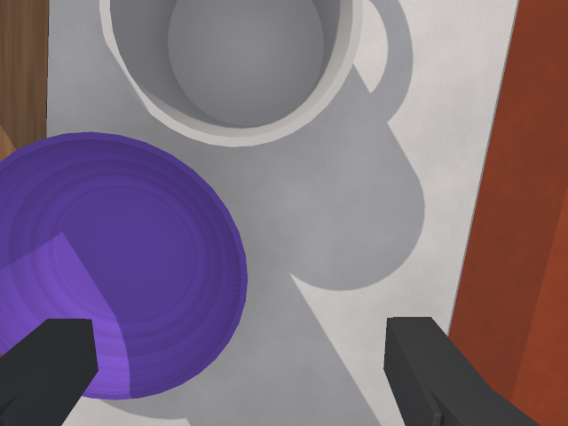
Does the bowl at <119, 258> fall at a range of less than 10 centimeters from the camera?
No.
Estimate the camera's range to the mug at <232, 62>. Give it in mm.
197 millimeters.
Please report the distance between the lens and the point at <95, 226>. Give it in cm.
21 centimeters.
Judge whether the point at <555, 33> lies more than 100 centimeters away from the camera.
No.
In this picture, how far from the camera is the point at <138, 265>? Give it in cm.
22 centimeters.
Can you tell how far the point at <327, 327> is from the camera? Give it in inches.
9 inches.
